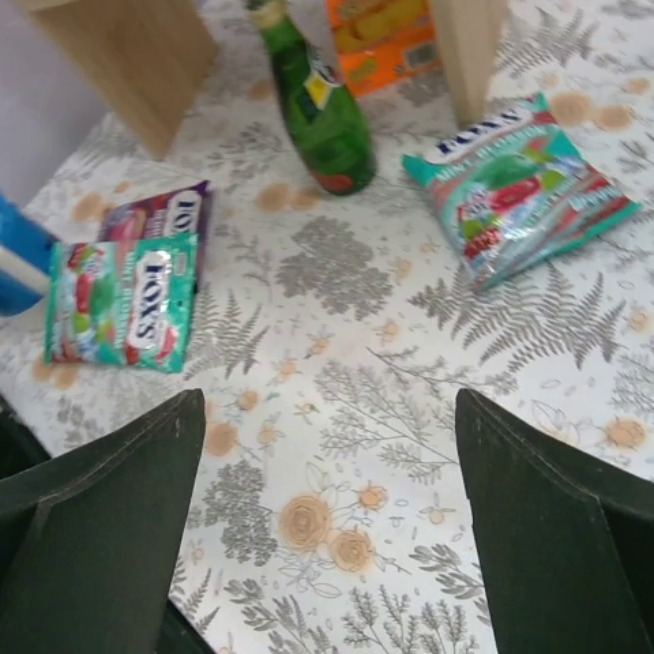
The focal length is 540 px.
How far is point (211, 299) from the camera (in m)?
0.53
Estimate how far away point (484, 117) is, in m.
0.50
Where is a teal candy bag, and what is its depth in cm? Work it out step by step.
Location: (121, 296)
Endpoints: (115, 364), (125, 242)
Span in the image = sqrt((125 - 115)**2 + (364 - 242)**2) = 122 px
True span ~ 12.3 cm
Distance from the camera = focal length * true span / span in the image = 540 * 12.3 / 122 = 54.4 cm
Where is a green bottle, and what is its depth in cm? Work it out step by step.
Location: (324, 121)
Endpoints: (281, 106), (337, 78)
Span in the image = sqrt((337 - 281)**2 + (106 - 78)**2) = 63 px
True span ~ 5.1 cm
Distance from the camera = focal length * true span / span in the image = 540 * 5.1 / 63 = 43.7 cm
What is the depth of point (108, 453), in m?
0.10
